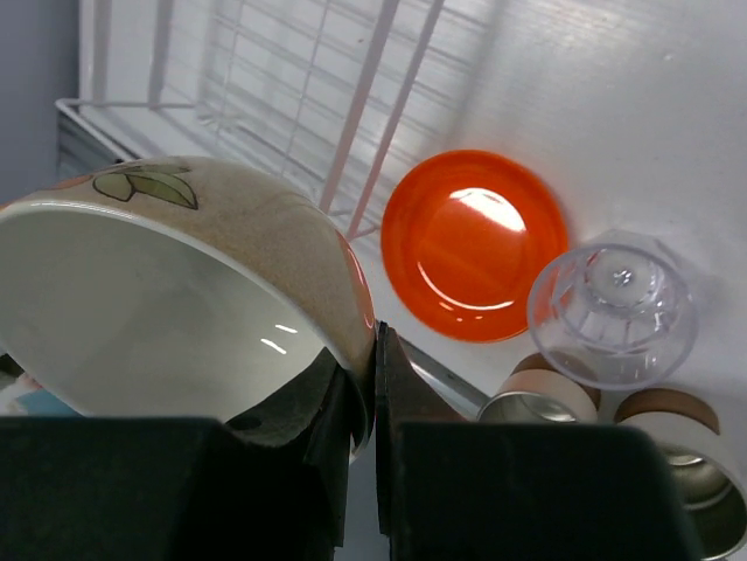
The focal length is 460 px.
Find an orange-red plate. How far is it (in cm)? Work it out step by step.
Pixel: (473, 224)
Edges: (426, 324), (510, 161)
Span in pixels = sqrt((510 - 426)^2 + (324 - 161)^2) = 183 px
Real span ≈ 14.9 cm
Distance from the camera = focal length * real span / span in pixels = 460 * 14.9 / 183 = 37.5 cm
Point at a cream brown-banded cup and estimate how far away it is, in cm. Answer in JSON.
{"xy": [172, 285], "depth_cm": 16.2}
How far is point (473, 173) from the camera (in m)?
0.341
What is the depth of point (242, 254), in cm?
9.3
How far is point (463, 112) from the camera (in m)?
0.343
